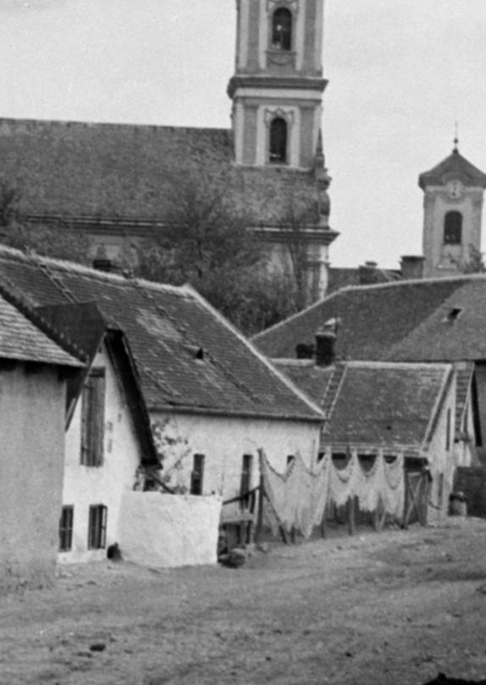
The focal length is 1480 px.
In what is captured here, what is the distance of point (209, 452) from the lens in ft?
101

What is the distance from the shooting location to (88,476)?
24576 millimetres

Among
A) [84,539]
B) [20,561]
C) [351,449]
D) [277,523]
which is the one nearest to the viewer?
[20,561]

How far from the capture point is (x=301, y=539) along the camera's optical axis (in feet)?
102

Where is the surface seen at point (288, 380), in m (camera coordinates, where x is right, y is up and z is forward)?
(1.11, -0.94, 36.64)

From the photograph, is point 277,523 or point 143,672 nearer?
point 143,672

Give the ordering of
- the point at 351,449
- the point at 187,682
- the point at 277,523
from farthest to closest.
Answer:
the point at 351,449
the point at 277,523
the point at 187,682

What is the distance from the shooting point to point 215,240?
247 feet

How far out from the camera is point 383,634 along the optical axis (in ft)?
54.0

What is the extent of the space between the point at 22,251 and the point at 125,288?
10.7ft

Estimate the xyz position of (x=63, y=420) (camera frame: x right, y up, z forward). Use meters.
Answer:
(-2.62, -1.14, 21.68)

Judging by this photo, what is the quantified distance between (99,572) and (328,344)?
2214 centimetres

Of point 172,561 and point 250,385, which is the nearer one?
point 172,561

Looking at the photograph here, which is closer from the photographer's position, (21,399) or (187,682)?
(187,682)

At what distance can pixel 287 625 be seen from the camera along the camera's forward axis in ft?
56.6

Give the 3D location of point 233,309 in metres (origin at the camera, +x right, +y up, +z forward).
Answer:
(-0.42, 1.48, 68.03)

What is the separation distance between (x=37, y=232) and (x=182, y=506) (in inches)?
1810

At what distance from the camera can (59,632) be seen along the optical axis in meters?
16.5

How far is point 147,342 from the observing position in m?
31.4

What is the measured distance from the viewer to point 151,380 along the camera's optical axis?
2957cm

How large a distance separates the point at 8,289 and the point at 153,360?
8.83 metres

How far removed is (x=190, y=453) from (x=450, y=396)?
15.9 m

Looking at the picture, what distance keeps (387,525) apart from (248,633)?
20.1 m
